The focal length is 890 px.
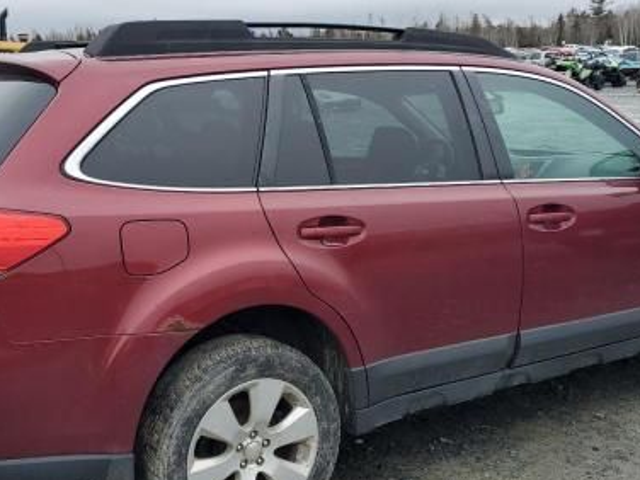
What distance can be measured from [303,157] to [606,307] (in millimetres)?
1632

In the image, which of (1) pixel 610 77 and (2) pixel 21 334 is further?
(1) pixel 610 77

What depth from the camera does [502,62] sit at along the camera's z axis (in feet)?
12.7

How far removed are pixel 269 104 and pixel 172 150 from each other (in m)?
0.43

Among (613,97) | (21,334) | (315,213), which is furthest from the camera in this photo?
(613,97)

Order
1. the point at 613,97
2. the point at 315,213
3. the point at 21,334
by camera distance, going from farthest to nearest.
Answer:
the point at 613,97 → the point at 315,213 → the point at 21,334

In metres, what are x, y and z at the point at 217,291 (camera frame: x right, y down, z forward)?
(-0.33, 0.16, 2.80)

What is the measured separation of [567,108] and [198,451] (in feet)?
7.50

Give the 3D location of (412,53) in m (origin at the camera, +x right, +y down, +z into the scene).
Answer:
(0.38, -0.76, 3.64)

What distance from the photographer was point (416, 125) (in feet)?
11.5

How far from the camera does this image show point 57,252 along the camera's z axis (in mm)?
2572

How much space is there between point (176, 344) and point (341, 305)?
62cm

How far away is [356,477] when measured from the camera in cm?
359

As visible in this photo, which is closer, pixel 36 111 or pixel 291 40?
pixel 36 111

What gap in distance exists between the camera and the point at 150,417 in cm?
284

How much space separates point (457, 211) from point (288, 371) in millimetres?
924

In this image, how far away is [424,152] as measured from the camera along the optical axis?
3.47m

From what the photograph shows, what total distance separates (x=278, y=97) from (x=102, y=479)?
1417 millimetres

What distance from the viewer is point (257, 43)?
10.8ft

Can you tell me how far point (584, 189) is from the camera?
382cm

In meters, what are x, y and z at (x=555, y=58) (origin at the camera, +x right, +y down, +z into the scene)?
(13.00, -9.99, 49.13)

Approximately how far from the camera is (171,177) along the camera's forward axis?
9.36 feet
